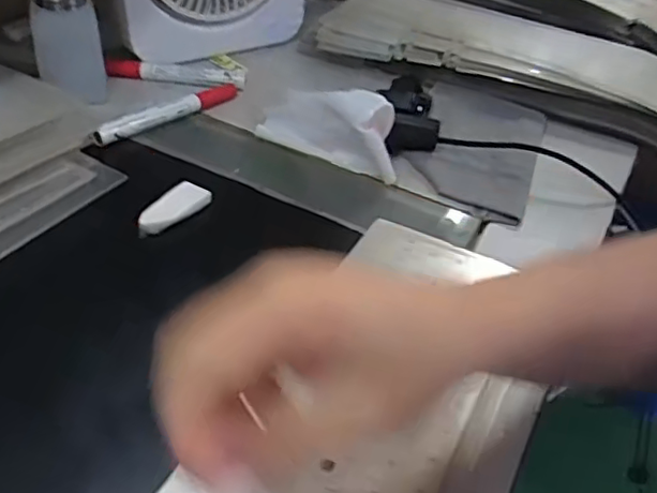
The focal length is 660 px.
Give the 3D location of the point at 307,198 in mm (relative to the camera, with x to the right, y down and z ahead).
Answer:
(-16, -36, 502)

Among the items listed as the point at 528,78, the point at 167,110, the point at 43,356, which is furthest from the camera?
the point at 528,78

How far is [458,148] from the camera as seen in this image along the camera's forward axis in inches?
22.16

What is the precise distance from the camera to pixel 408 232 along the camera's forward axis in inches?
18.39

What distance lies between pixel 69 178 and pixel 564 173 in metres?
0.390

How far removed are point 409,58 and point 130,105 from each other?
10.96 inches

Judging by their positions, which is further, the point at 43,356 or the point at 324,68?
the point at 324,68

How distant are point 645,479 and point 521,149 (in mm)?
375

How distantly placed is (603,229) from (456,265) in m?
0.163

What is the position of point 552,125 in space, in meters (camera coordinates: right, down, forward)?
(0.215, -0.116, 0.630)

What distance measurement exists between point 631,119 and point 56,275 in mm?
520

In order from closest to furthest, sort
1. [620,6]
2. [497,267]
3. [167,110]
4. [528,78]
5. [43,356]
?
[43,356], [497,267], [167,110], [528,78], [620,6]

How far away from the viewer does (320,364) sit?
0.219 m

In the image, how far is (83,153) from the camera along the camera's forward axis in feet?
1.677

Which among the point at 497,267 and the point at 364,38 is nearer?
the point at 497,267

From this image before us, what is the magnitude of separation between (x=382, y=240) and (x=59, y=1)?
1.084 feet

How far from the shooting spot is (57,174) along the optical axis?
477 millimetres

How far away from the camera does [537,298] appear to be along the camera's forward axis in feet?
0.783

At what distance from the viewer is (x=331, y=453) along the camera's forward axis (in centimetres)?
21.3

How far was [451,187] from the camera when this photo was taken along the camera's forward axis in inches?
21.00

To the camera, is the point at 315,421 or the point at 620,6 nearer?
the point at 315,421

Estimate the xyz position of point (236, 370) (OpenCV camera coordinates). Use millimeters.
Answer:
(-30, 41, 216)

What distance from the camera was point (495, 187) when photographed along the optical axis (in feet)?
1.772
